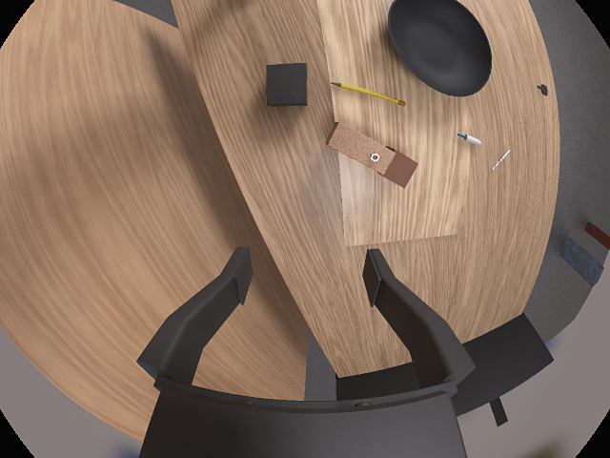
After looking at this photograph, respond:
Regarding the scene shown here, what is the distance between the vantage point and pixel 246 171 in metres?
0.337

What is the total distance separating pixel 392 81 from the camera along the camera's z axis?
256 millimetres

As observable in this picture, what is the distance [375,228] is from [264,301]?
0.394 meters

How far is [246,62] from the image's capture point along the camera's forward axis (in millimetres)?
256

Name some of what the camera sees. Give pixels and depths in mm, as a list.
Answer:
- pencil [370, 93]: 263 mm
- plug [470, 139]: 272 mm
- box [359, 147]: 254 mm
- bowl [441, 45]: 210 mm
- block [399, 169]: 278 mm

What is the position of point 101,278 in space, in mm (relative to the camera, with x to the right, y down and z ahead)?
(-246, 59, 181)

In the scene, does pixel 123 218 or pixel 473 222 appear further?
pixel 473 222

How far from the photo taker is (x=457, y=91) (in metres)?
0.226

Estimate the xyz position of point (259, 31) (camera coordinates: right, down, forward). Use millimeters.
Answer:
(-68, -294, 231)

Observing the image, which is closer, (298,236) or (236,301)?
(236,301)

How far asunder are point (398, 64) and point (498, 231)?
1.305 feet

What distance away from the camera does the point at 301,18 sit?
0.720 ft

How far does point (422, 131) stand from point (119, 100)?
504 millimetres

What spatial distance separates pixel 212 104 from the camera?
0.942 ft

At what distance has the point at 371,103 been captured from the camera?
0.905 feet

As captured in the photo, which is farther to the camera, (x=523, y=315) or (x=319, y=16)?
(x=523, y=315)

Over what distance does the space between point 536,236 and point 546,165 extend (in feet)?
0.632

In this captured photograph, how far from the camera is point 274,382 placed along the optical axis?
1.615ft
